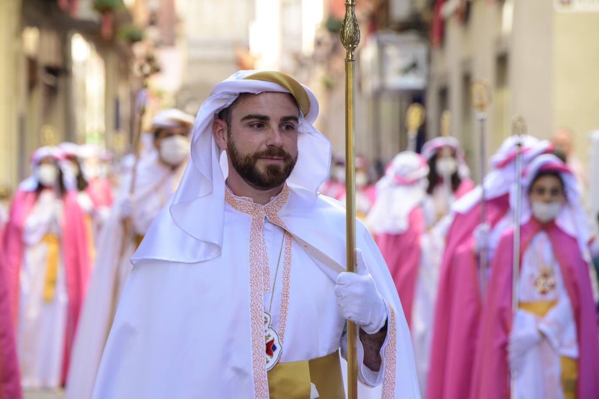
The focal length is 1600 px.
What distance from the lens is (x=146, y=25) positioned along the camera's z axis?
75.3 m

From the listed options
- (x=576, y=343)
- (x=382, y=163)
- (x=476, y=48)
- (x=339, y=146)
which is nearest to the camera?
(x=576, y=343)

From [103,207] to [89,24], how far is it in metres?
23.3

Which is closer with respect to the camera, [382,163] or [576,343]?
[576,343]

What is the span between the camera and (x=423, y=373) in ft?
51.2

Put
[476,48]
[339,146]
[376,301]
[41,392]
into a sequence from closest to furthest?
[376,301] → [41,392] → [476,48] → [339,146]

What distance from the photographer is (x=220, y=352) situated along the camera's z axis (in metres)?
5.57

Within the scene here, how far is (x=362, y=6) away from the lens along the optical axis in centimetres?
5333

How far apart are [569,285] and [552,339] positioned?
390 mm

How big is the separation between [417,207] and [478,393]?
6279 mm

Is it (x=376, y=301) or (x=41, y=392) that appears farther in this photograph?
(x=41, y=392)

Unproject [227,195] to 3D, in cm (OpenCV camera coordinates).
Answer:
(-27, -2, 601)

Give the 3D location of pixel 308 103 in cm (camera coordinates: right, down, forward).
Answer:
(4, -36, 602)

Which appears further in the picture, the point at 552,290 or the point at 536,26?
the point at 536,26

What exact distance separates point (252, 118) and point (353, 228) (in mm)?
595

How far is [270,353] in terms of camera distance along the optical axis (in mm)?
5663

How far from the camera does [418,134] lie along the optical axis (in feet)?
127

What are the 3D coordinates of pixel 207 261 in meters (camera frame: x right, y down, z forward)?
(-0.33, 0.22, 5.70)

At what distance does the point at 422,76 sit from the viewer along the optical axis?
35.8 metres

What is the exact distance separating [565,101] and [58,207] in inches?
247

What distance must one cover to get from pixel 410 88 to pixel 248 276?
31.4m

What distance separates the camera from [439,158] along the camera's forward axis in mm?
18433

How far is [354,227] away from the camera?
220 inches
